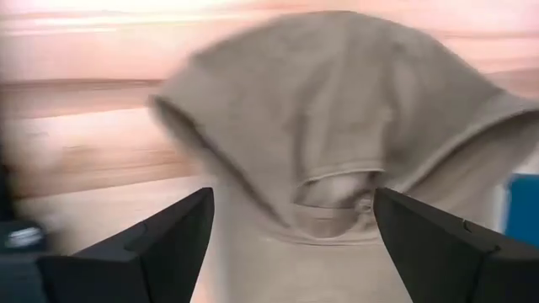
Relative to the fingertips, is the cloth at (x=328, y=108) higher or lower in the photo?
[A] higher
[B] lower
[A]
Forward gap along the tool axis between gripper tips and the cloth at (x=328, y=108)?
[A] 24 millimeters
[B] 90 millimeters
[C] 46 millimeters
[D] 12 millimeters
[B]
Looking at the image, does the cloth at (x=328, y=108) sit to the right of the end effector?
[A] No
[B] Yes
[B]
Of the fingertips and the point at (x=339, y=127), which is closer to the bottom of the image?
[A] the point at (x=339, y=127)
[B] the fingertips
[B]
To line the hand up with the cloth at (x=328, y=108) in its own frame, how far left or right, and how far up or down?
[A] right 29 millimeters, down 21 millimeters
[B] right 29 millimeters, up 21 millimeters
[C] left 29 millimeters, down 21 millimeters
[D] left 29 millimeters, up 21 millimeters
[B]
